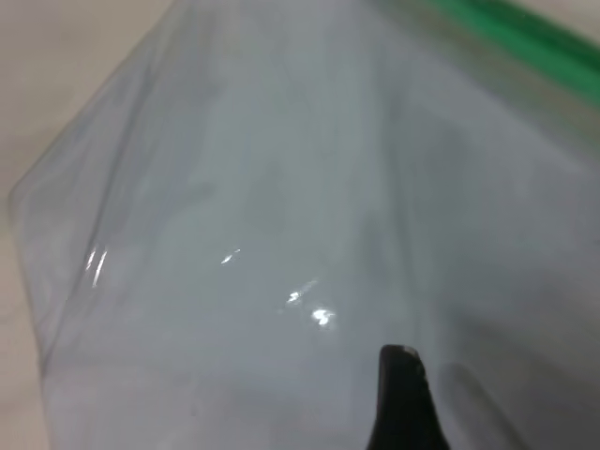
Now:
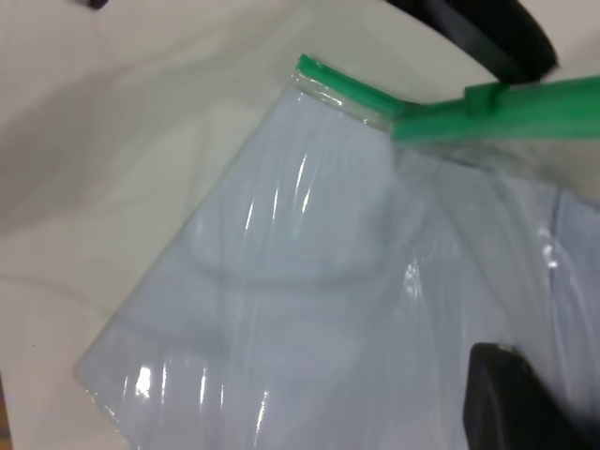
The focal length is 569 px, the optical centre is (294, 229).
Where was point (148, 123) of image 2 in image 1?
out of view
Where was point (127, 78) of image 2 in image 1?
out of view
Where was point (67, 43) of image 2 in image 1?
out of view
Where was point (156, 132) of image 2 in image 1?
out of view
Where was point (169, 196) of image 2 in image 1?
out of view
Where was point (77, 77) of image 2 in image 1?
out of view
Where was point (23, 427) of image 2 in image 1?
out of view
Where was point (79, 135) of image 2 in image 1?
out of view
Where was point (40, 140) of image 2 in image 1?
out of view
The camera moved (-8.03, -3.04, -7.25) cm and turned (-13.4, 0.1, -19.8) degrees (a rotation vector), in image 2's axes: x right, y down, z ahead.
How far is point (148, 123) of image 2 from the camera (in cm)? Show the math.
Match in image 1: out of view, so can't triangulate
Estimated depth ≈ 40.2 cm
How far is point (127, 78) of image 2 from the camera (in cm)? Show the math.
Match in image 1: out of view, so can't triangulate
Estimated depth ≈ 42.9 cm
